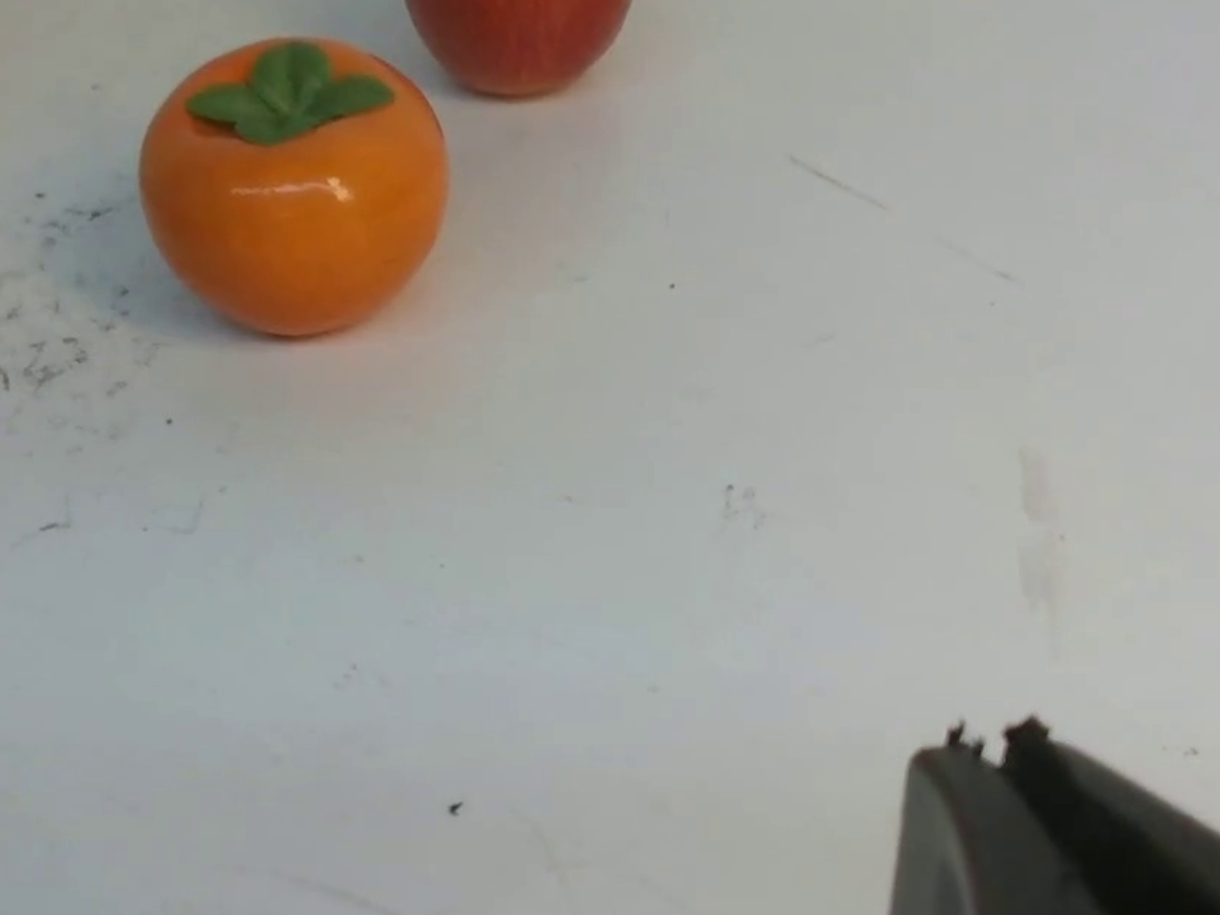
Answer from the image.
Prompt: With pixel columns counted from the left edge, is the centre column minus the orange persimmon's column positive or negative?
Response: positive

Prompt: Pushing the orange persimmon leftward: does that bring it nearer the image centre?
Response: no

